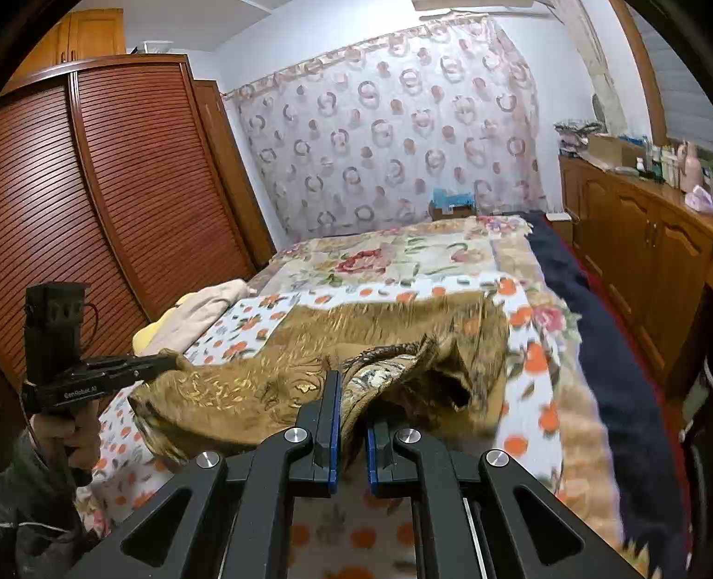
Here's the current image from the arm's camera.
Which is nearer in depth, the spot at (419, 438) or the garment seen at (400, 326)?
The spot at (419, 438).
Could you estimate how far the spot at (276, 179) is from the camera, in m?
2.206 meters.
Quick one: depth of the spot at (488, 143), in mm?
1659 millimeters.
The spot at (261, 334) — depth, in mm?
440 millimeters.
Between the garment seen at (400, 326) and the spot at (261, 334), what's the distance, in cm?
23.5 centimeters.
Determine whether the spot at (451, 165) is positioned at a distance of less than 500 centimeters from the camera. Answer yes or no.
Yes.
